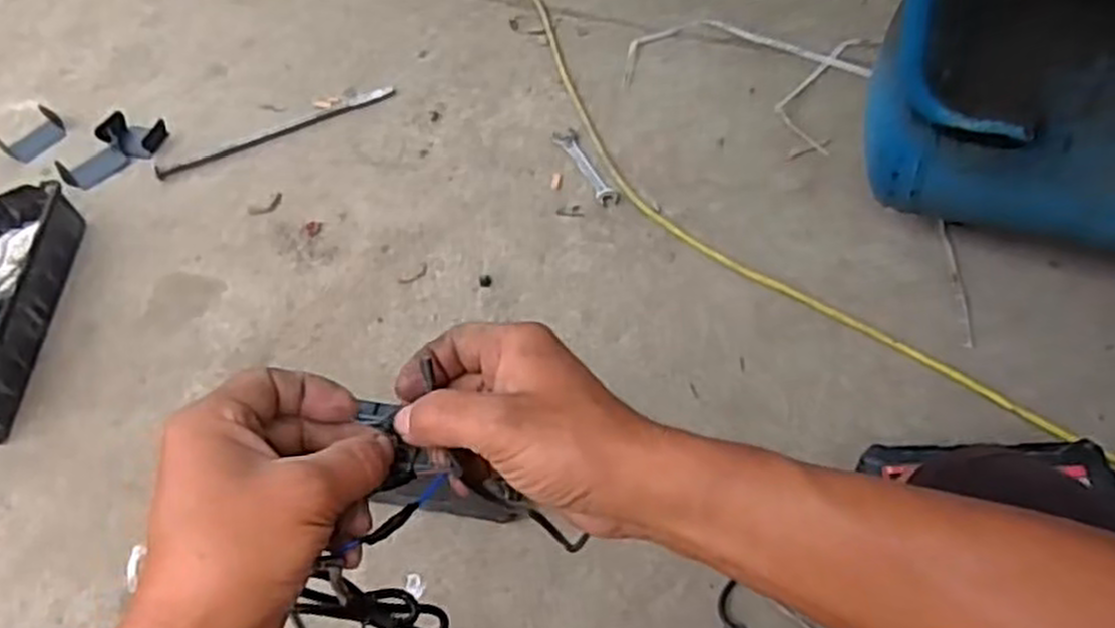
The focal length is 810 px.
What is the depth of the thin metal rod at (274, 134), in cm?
112.6
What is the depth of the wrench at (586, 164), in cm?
104.3
